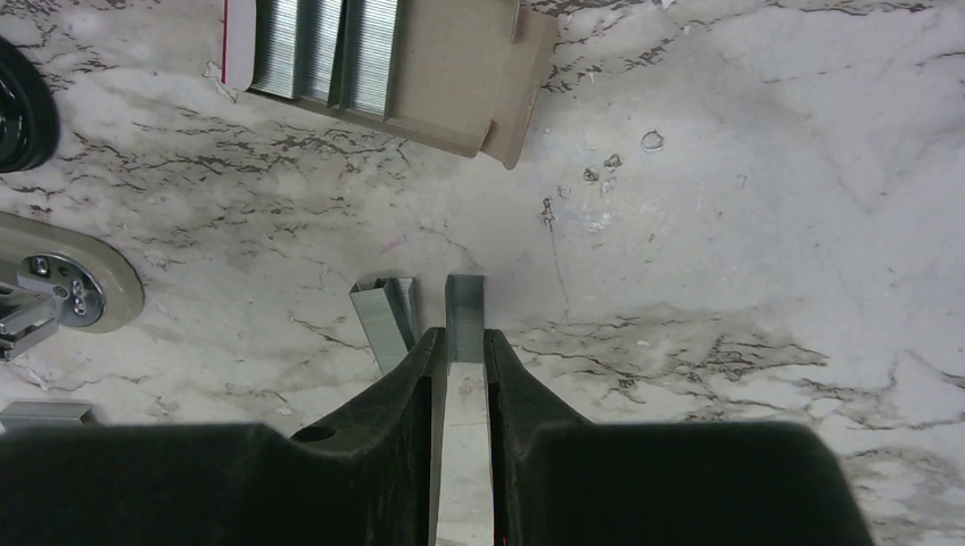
Operator: What would you say the width of the staples is?
Robot: 1.3 centimetres
Operator: How far back from the lens is the staples?
Robot: 16.5 centimetres
